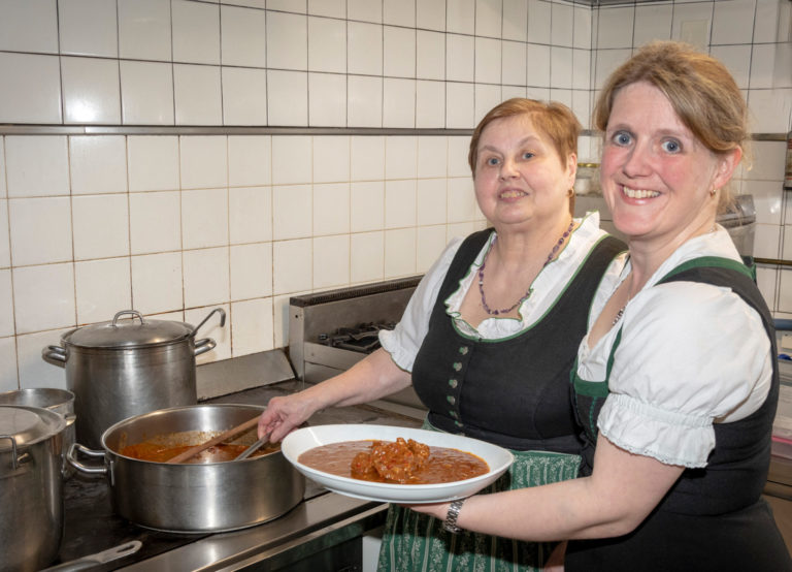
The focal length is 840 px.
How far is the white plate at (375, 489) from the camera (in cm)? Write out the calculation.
Edge pixels: (280, 448), (508, 468)
True span ≈ 34.3 cm
Span in the image = √((508 - 280)² + (468 - 448)²) = 229 px
Depth = focal length · true span / span in the image = 840 · 34.3 / 229 = 125.8 cm
